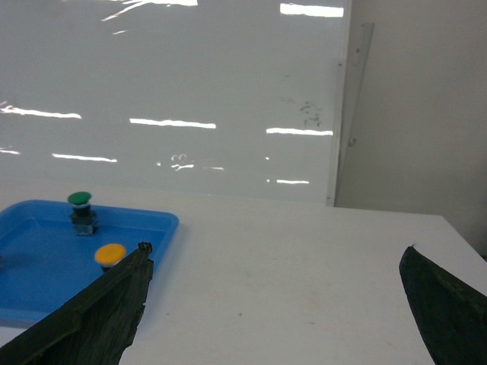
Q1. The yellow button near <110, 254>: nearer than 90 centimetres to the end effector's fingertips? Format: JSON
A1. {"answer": true}

